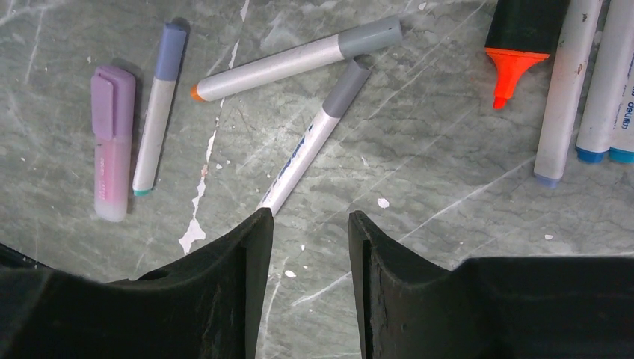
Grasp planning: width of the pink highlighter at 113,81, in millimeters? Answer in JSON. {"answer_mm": 23}
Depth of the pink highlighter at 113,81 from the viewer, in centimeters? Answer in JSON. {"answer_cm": 19}
